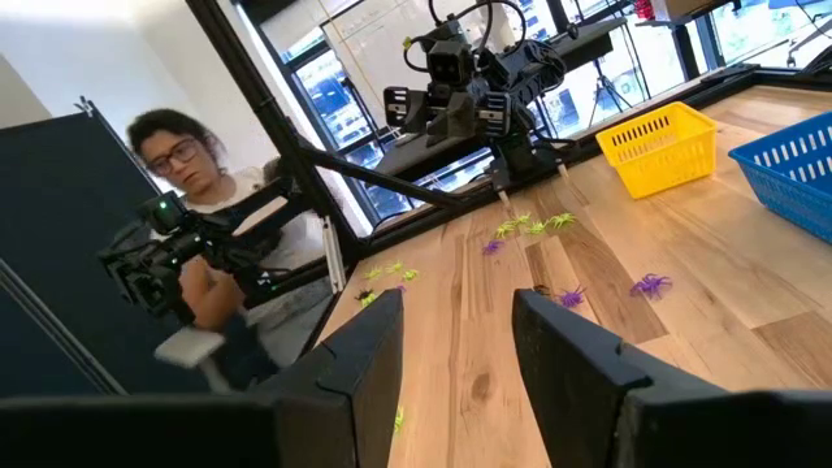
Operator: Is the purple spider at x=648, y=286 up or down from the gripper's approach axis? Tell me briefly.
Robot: You'd move down.
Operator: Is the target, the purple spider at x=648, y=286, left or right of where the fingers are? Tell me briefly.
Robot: Right.
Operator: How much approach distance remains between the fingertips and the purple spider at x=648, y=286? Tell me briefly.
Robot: Roughly 24cm ahead of the tips.
